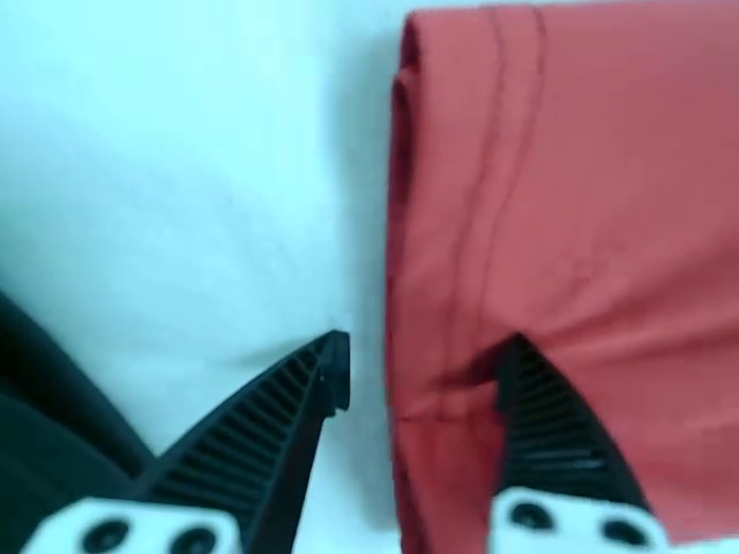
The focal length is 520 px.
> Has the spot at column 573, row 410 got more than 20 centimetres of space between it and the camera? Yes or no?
No.
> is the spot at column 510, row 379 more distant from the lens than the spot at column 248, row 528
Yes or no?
Yes.
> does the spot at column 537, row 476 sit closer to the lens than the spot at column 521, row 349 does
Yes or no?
Yes.
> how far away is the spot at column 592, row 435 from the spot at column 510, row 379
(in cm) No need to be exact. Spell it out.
Two centimetres.
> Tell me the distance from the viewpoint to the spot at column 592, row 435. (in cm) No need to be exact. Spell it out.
Nine centimetres.
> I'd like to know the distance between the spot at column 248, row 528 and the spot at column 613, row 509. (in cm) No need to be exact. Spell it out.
Five centimetres.
